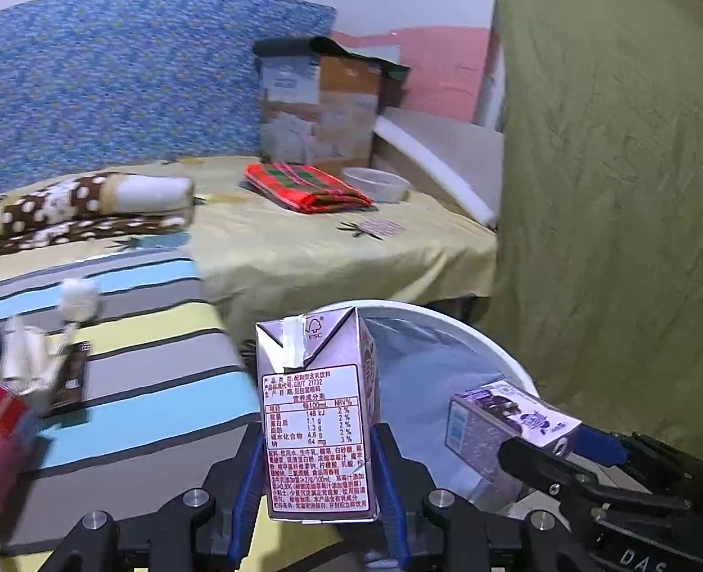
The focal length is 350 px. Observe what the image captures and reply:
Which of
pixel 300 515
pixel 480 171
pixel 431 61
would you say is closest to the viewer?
pixel 300 515

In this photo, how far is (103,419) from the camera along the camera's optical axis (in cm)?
17.5

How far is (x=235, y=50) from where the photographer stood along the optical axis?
1148 millimetres

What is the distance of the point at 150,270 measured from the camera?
1.157 ft

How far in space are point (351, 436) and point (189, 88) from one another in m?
1.479

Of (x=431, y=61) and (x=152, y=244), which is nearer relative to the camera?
(x=152, y=244)

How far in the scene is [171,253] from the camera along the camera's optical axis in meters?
0.399

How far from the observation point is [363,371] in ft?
0.361

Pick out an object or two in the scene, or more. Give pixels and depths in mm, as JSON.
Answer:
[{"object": "striped table", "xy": [156, 397], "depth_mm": 204}, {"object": "white lined trash bin", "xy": [502, 357], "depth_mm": 324}, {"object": "upright red-and-white drink carton", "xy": [316, 414], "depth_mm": 105}]

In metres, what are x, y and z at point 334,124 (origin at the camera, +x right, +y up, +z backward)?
(-0.048, 0.591, -1.167)

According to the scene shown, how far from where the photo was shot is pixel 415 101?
1.260 meters

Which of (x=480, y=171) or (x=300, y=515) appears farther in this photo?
(x=480, y=171)

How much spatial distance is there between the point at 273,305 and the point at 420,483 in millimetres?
552

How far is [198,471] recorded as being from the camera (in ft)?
0.543

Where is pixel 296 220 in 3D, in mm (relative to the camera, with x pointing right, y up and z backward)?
(-126, 153, -792)

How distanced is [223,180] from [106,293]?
0.864 meters

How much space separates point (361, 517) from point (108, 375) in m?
0.221

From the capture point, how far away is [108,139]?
1011 millimetres
